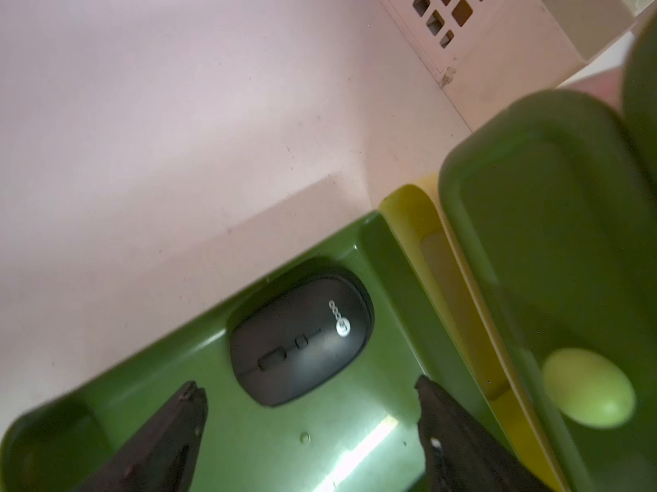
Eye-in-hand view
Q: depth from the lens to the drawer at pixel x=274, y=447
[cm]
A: Approx. 17.6 centimetres
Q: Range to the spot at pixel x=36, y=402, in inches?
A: Approx. 5.5 inches
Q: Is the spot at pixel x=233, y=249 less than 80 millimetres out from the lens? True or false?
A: False
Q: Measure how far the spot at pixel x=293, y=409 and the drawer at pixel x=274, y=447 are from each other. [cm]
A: Approx. 2.4 centimetres
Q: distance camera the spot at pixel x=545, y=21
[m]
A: Approx. 0.207 metres
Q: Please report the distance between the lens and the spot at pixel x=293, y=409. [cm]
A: Approx. 18.3 centimetres
